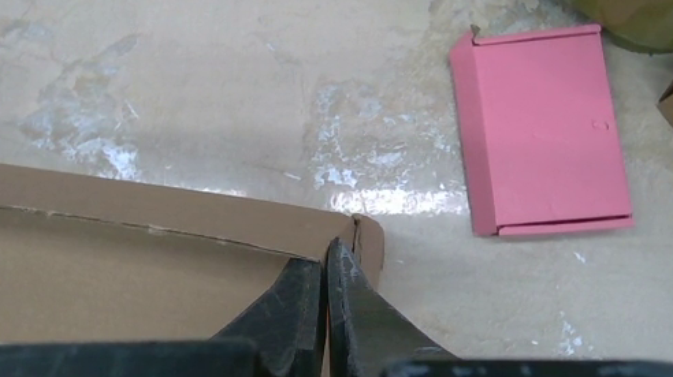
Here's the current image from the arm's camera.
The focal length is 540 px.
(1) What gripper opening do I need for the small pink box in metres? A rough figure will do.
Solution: 0.09 m
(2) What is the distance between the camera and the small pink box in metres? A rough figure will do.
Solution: 0.33 m
